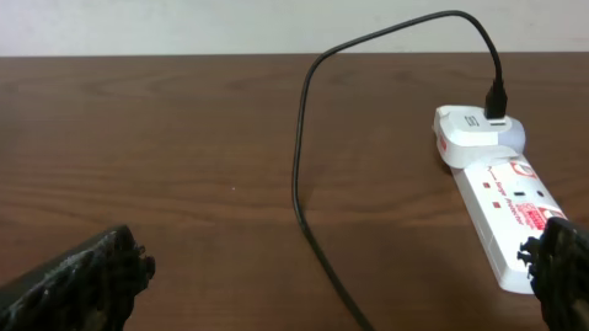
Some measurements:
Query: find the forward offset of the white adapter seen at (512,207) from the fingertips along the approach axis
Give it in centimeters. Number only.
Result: 16.9
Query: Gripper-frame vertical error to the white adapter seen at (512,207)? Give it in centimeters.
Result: down: 11.4
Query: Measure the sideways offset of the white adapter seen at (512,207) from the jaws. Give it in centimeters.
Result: right: 13.4
